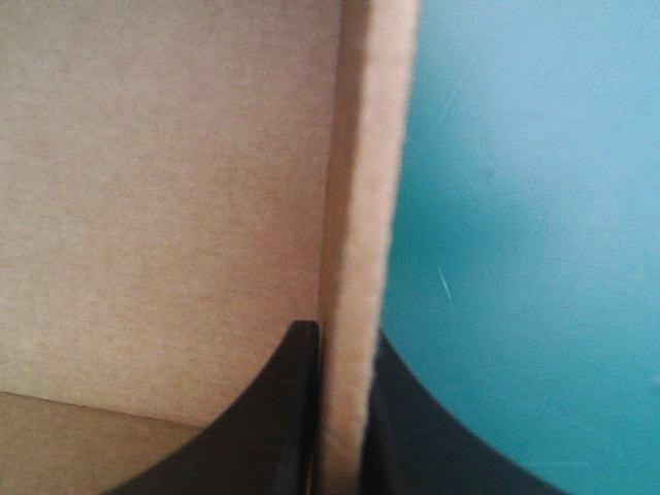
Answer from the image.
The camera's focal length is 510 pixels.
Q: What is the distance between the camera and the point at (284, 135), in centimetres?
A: approximately 14.9 cm
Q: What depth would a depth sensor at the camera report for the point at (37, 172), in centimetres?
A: approximately 15.8 cm
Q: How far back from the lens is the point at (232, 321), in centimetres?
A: approximately 16.2 cm
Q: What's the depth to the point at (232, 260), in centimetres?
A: approximately 15.8 cm
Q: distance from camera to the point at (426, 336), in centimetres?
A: approximately 17.0 cm
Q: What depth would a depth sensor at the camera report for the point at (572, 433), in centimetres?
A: approximately 17.1 cm
